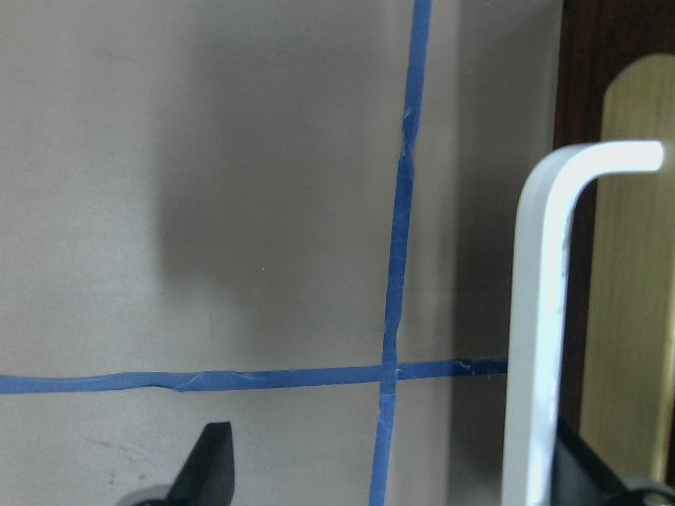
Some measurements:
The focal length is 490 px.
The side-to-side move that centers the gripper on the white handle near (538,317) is 4.8 cm to the right.
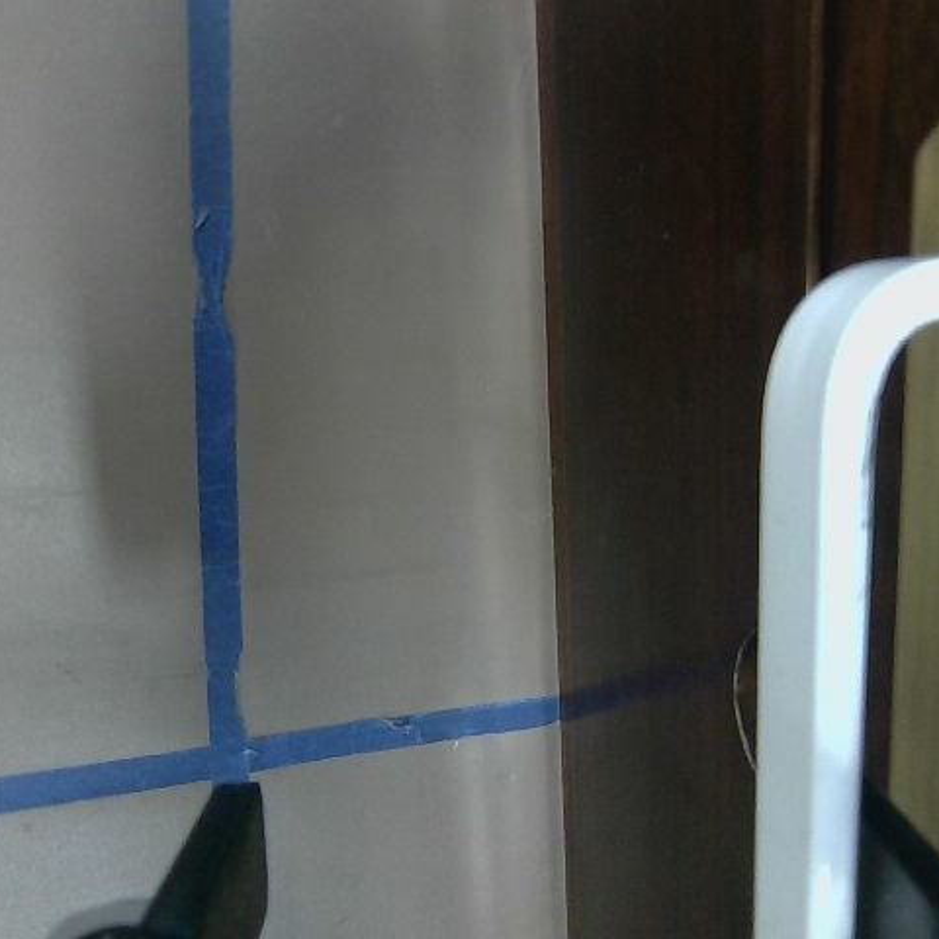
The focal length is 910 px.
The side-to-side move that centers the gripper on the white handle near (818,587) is 3.2 cm to the right.
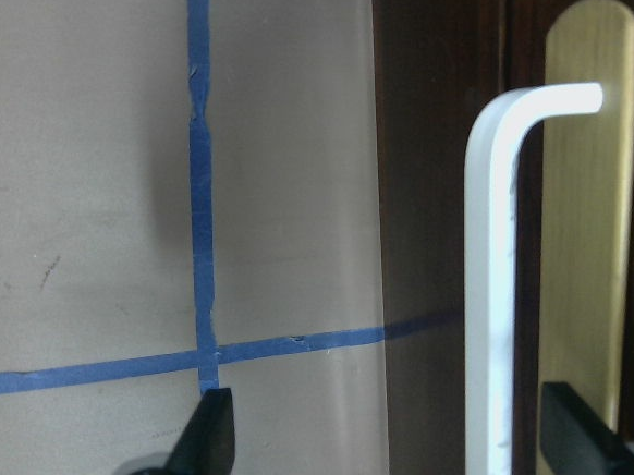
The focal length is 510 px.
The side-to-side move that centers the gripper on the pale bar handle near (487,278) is 2.4 cm to the right.
